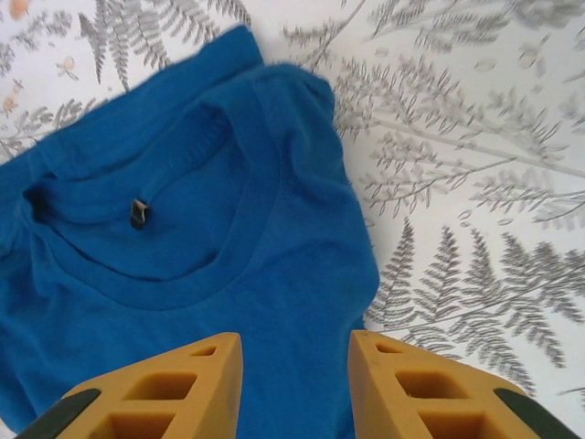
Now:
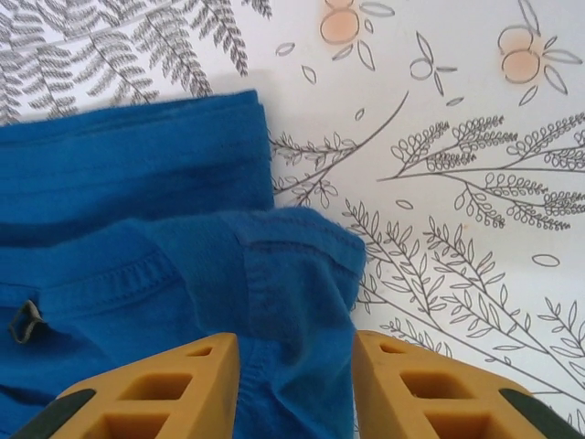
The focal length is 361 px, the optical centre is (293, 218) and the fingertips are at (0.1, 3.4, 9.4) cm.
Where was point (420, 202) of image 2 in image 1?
[392, 49]
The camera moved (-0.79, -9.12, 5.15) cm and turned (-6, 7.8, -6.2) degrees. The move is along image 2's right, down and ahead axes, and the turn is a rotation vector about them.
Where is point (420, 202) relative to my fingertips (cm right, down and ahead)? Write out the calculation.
Match in image 1: (392, 49)
Lens distortion: small
Without the rotation = (392, 49) rotated by (6, -7.8, 6.2) degrees = (365, 16)
Disparity in y = 16 - 202 = -186 px
Pixels from centre = 16 - 218 = -202 px
Depth = (focal length * move down - pixels from centre * move ahead) / disparity = (361 * (-9.12) - (-202) * 5.15) / (-186) = (-3292.32 - (-1040.3)) / (-186) = -2252.02 / (-186) = 12.1 cm
Right of the camera = (x - centre x) * depth / focal length = (420 - 293) * 12.1 / 361 = 4.3 cm
Down from the camera = (y - centre y) * depth / focal length = (202 - 218) * 12.1 / 361 = -0.5 cm
From the fingertips = (right, down, depth) - fingertips = (4.3, -0.5, 12.1) - (0.1, 3.4, 9.4) = (4.2, -3.9, 2.7) cm
Is that point where the fingertips would close? no
